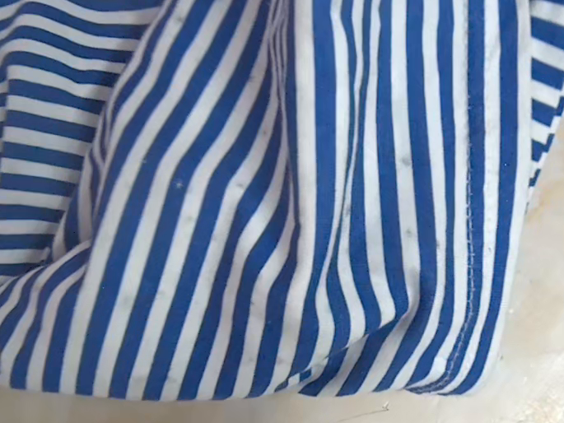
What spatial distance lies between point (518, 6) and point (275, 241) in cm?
8.3

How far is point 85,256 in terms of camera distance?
0.525 ft

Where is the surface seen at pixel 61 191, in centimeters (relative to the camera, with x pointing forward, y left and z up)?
(19.9, 7.6, 0.6)

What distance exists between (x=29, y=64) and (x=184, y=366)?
118mm

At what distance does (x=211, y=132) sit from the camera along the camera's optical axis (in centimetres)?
15.5

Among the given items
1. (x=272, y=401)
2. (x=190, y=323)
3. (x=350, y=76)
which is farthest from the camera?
(x=272, y=401)

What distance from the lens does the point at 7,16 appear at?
210mm

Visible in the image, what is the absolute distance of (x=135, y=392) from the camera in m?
0.155

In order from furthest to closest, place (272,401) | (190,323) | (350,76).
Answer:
(272,401) > (190,323) > (350,76)

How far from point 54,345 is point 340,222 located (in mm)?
89

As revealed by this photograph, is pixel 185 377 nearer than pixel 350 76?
No

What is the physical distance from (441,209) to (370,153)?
0.92 inches

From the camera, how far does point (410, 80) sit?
14.1 centimetres

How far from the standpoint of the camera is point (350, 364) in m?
0.153

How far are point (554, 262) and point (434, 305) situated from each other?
2.84 inches

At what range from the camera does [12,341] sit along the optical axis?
16.8 centimetres

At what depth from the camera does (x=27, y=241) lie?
0.645 ft

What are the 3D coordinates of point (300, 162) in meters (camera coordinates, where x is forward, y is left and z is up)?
(0.132, -0.005, 0.010)

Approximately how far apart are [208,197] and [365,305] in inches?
1.98

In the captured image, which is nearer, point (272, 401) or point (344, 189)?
point (344, 189)

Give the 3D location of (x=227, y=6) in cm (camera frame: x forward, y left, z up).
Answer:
(16.2, 1.4, 5.3)

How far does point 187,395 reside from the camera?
0.152m
